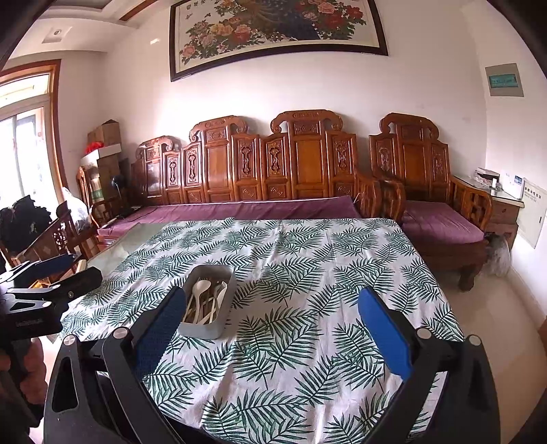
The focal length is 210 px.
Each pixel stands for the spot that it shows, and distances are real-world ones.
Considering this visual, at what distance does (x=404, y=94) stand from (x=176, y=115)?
190.4 centimetres

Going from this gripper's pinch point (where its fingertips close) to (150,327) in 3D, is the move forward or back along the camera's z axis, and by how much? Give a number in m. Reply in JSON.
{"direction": "back", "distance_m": 0.054}

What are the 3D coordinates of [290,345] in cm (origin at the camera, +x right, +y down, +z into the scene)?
(3.7, 22.8, 37.2)

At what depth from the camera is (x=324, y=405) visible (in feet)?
0.810

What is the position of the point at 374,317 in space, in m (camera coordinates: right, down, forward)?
(0.055, 0.047, 0.098)

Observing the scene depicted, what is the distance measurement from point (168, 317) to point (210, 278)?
0.493 metres

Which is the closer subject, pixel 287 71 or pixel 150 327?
pixel 150 327

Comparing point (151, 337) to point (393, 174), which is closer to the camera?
point (151, 337)

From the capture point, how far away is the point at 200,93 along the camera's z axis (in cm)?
142.2

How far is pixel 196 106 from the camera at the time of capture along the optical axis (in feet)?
4.841

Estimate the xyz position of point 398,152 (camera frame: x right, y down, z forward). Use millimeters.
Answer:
(914, -563, 1247)

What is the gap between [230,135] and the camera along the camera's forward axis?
1.489m

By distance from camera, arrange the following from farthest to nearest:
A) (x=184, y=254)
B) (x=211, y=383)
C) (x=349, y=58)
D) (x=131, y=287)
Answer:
(x=349, y=58)
(x=184, y=254)
(x=131, y=287)
(x=211, y=383)

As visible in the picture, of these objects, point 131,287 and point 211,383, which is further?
point 131,287

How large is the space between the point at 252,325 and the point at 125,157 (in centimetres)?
229.2

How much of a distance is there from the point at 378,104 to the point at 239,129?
108.2 centimetres

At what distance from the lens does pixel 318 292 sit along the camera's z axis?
0.502 m

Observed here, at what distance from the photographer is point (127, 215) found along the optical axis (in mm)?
1603

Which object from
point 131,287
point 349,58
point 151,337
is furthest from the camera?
point 349,58

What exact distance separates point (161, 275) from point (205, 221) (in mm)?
418

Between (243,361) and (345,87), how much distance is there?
5.515 ft

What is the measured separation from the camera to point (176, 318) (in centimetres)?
10.0

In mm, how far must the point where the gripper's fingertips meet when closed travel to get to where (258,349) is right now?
312

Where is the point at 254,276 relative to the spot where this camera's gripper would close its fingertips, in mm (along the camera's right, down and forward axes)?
(-50, 93, 457)

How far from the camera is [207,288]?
1.645ft

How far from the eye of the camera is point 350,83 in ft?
3.938

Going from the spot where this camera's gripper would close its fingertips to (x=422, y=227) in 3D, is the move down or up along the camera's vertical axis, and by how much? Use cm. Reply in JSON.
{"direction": "up", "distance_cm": 5.1}
